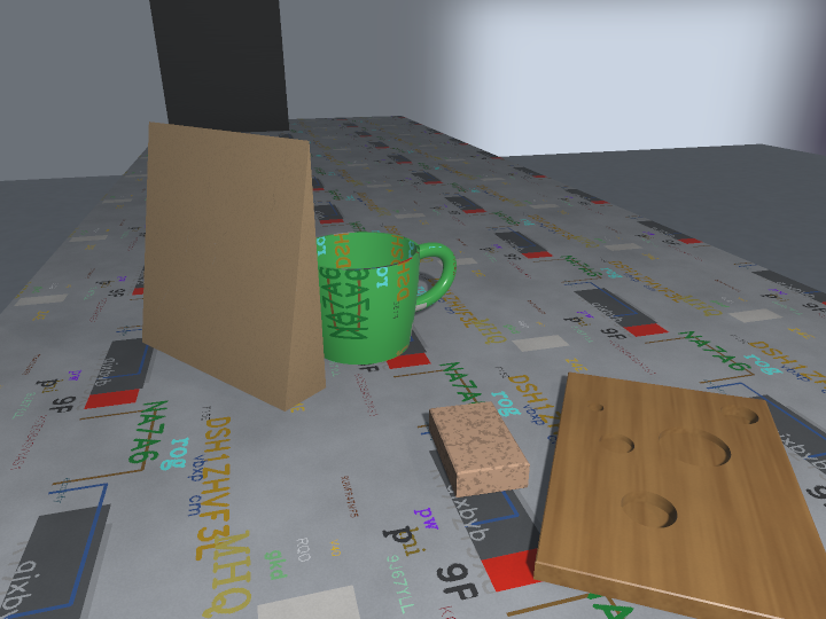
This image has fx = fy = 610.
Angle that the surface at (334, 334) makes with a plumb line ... 8 deg
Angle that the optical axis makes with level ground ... 23 deg
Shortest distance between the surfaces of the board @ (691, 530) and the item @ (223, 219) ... 5 inches
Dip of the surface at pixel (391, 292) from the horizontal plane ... 87 deg
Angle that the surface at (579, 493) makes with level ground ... 0 deg
